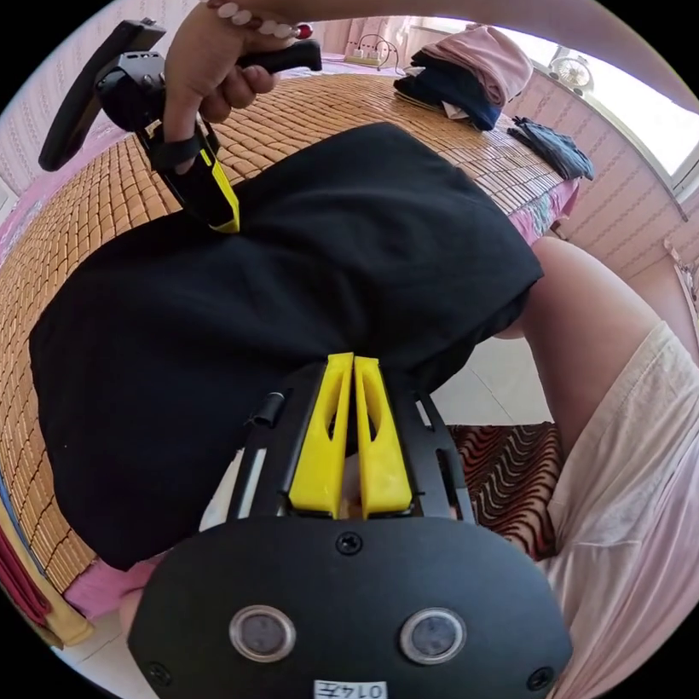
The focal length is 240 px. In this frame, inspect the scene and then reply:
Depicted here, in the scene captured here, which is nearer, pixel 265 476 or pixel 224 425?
pixel 265 476

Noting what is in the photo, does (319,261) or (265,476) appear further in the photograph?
(319,261)

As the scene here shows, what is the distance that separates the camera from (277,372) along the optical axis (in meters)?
0.144

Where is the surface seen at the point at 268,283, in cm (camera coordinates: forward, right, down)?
(15.9, -5.7, -4.6)

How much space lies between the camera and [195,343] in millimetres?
136

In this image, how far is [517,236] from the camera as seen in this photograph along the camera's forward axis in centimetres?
20.6

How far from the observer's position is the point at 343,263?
0.553 ft

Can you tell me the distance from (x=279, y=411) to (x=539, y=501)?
0.244 metres

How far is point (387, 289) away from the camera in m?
0.164

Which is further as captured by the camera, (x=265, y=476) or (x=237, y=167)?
(x=237, y=167)

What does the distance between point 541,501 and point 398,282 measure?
239mm

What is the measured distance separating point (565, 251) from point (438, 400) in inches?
22.32

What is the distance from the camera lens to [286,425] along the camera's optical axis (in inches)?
3.15

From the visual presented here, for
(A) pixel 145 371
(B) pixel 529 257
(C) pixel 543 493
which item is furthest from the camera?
(B) pixel 529 257

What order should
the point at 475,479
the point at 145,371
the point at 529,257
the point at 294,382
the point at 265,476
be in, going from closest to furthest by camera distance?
the point at 265,476 → the point at 294,382 → the point at 145,371 → the point at 529,257 → the point at 475,479

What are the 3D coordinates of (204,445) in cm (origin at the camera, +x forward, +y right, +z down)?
(11.9, -8.6, 5.5)

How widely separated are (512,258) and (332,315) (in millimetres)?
184

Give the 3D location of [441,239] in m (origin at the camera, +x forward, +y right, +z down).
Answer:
(0.183, 0.077, -0.093)

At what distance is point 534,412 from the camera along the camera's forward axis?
2.403 feet

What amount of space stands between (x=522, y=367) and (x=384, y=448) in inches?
38.82

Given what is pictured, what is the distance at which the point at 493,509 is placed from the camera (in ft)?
0.620

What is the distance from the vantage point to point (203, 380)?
13.2 cm

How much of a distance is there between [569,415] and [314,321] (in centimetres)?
26.1
